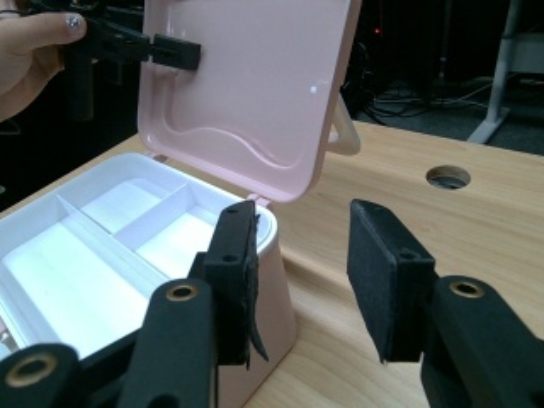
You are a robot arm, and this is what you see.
Question: I'd like to know which is nearer the camera: the spot at <493, 196> or the spot at <157, 33>.
Answer: The spot at <157, 33>

Question: dist the spot at <218, 119> to the spot at <493, 196>?
Answer: 31.0 cm

Question: How much more depth does the spot at <107, 291> have than the spot at <453, 310>?
Answer: 19.5 cm

Question: Depth to the spot at <391, 157>, please.
Answer: 49.9 cm

Question: Give me the range from the camera to the spot at <218, 119>.
Answer: 32.9 cm

Question: Straight-line distance, the spot at <157, 33> to the spot at <453, 310>?
Answer: 36.3 cm

Question: Depth to the spot at <502, 237>, please.
Answer: 36.2 cm

